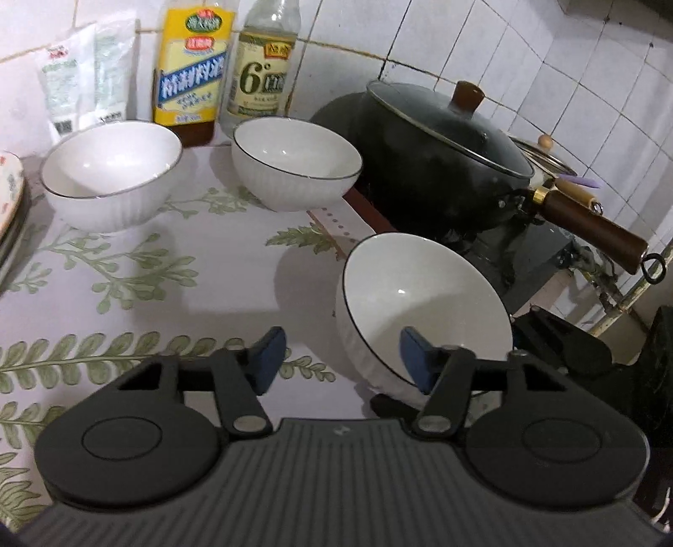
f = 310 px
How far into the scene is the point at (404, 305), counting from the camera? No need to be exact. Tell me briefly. It's 21 cm away.
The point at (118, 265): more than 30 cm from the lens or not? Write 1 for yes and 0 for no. 0
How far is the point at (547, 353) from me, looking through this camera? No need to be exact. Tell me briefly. About 17 cm.
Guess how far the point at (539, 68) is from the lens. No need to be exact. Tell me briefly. The depth is 67 cm.
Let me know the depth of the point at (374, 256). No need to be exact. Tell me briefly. Roughly 20 cm from the viewpoint.
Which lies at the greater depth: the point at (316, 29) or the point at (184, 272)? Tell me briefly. The point at (316, 29) lies farther out.
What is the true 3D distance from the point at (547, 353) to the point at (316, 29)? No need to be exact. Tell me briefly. I'd say 45 cm.
